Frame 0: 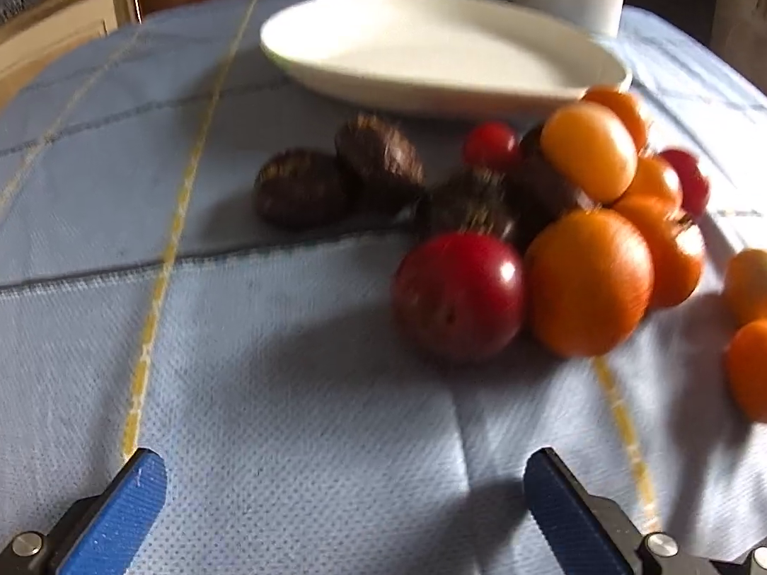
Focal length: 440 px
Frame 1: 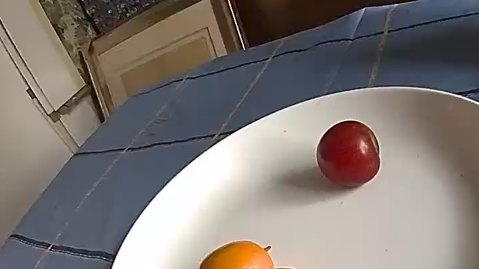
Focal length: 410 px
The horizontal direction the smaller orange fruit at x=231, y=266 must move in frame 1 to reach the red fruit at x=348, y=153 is right.
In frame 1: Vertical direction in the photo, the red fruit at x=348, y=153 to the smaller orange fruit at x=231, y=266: down.
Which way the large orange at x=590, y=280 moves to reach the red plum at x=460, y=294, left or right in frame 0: left.
